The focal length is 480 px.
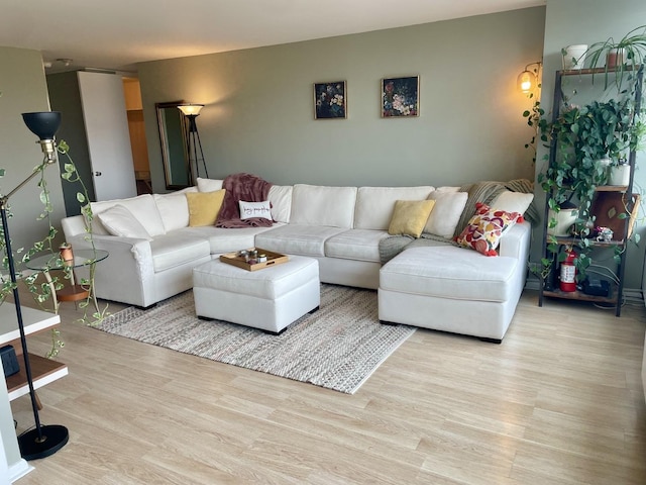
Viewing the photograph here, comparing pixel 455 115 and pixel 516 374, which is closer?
pixel 516 374

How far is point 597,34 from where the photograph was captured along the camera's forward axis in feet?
11.4

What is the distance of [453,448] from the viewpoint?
205cm

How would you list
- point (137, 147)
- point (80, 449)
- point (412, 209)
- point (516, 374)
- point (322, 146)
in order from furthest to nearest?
1. point (137, 147)
2. point (322, 146)
3. point (412, 209)
4. point (516, 374)
5. point (80, 449)

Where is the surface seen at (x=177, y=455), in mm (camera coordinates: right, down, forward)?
(-632, 920, 2066)

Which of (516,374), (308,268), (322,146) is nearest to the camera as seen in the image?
(516,374)

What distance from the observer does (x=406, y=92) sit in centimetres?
462

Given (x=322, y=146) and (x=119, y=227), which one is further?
(x=322, y=146)

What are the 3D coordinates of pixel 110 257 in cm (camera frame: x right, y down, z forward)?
(-172, 12, 385)

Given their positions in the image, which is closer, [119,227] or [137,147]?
[119,227]

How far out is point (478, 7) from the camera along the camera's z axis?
390cm

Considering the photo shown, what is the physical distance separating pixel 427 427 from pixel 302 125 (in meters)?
3.82

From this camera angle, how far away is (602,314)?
3.45 meters

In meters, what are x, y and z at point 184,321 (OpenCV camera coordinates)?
(-1.03, 0.59, 3.55)

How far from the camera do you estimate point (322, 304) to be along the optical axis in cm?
380

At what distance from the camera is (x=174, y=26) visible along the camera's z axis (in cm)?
421

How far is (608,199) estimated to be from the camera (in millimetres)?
3541

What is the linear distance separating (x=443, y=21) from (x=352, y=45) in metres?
0.93

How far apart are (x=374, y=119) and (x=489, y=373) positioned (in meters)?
2.97

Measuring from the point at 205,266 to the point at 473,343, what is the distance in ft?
6.33

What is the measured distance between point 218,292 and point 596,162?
2.78 meters

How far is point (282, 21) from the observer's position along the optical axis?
414 centimetres

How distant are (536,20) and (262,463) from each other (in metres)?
3.93
